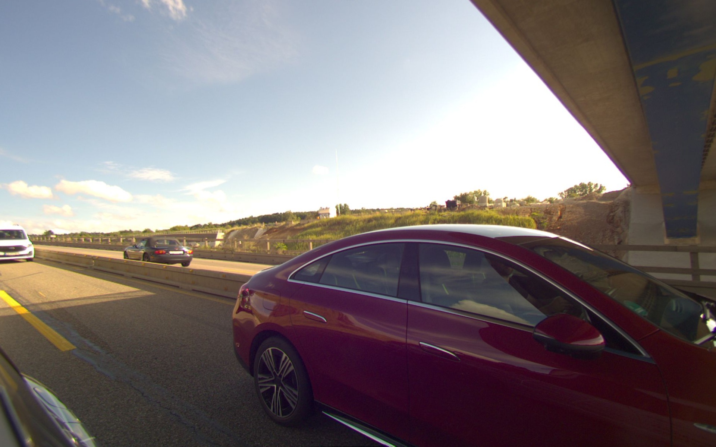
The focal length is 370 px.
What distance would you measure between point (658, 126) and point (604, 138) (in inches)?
206

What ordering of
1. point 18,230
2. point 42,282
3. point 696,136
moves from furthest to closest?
1. point 18,230
2. point 696,136
3. point 42,282

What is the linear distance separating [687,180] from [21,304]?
103 feet

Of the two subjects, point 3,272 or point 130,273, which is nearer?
point 130,273

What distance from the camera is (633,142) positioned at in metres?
22.3

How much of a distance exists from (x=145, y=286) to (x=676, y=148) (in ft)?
78.9

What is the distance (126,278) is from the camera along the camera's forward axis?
11.5 m

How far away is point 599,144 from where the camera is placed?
73.9ft

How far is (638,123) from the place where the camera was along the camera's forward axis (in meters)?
18.5

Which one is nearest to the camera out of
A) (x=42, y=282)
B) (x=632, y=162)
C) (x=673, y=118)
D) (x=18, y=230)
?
(x=42, y=282)

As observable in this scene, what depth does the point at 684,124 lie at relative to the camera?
16.1 metres

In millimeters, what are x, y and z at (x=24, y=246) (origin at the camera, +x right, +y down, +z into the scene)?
(-16428, 1188, 18606)

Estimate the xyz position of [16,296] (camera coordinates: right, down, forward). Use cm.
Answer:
(-769, 165, 853)

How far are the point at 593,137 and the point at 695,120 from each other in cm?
531

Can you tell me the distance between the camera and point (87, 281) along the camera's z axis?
10.8m

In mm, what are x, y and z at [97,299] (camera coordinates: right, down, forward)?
(-5448, 1606, 7964)

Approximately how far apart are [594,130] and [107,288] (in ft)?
73.4

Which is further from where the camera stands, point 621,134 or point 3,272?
point 621,134

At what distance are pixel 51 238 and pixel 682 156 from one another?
6739 cm

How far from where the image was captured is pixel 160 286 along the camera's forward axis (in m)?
9.66

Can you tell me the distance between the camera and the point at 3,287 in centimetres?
989

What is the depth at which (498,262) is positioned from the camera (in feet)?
10.2

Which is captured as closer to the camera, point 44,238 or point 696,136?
point 696,136
